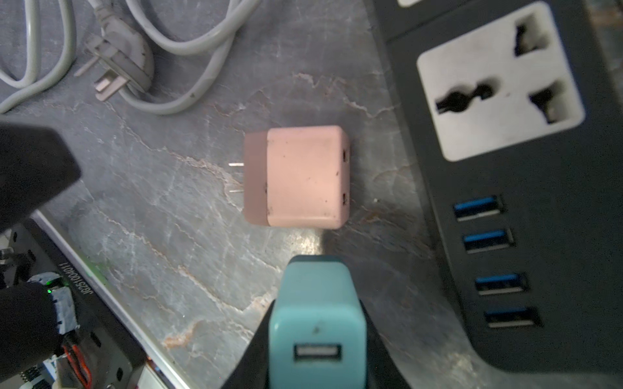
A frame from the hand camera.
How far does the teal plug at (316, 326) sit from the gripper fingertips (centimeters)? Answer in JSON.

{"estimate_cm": 4.1}

